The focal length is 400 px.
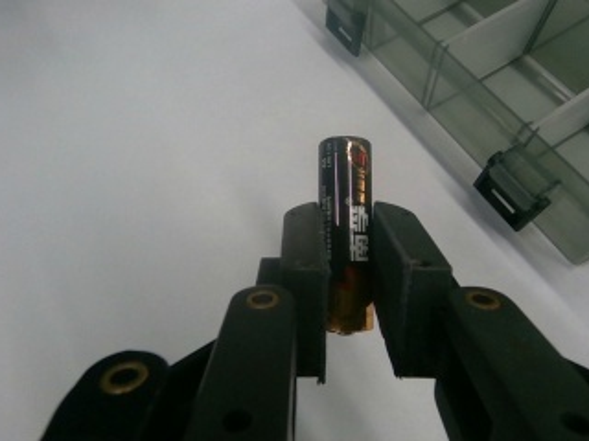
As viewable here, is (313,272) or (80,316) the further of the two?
(80,316)

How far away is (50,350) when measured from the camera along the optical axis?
17.0 centimetres

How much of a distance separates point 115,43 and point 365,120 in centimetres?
15.6

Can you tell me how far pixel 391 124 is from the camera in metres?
0.19

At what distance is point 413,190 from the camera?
0.18 m

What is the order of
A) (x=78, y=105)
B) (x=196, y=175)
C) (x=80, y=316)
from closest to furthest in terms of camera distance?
1. (x=80, y=316)
2. (x=196, y=175)
3. (x=78, y=105)

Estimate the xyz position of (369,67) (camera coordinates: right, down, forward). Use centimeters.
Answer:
(3.9, -8.1, 20.9)

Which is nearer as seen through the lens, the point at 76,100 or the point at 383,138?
the point at 383,138

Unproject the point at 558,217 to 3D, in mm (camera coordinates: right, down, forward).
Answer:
(99, -1, 146)

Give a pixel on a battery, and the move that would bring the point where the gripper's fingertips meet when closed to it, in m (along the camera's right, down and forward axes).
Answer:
(348, 221), offset (0.001, -0.006, -0.014)

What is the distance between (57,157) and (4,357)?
0.10 meters

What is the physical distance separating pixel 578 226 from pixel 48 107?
0.850 feet

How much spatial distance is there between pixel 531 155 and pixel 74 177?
0.668ft

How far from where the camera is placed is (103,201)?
195 mm

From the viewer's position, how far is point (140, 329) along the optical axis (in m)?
0.17

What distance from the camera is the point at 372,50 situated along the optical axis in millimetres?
204

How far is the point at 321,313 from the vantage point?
0.256ft

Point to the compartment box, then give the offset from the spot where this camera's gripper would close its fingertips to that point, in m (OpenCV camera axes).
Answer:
(564,120), offset (0.091, -0.045, 0.038)

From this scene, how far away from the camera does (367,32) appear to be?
19.4 centimetres
